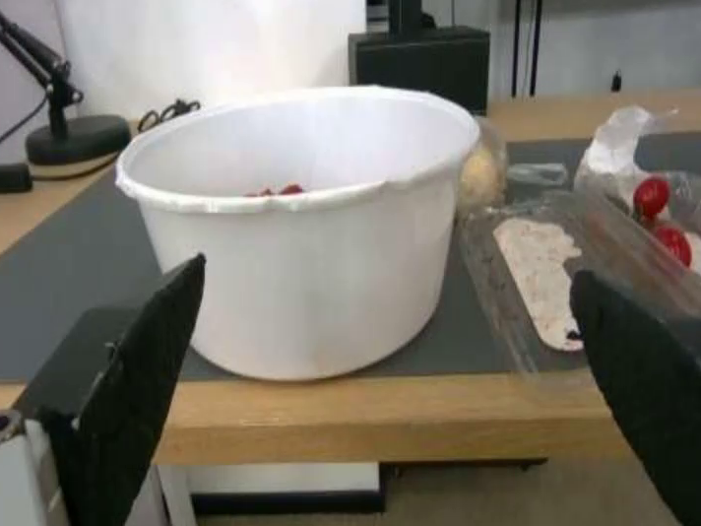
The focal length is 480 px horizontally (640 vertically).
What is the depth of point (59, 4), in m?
0.81
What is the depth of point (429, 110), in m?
0.36
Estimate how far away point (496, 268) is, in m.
0.36
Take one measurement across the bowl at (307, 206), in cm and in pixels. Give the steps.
True size ≈ 21.6 cm
Edge pixels: (285, 95), (341, 373)
Size in the image = √((341 − 285)² + (373 − 95)²) = 284 px
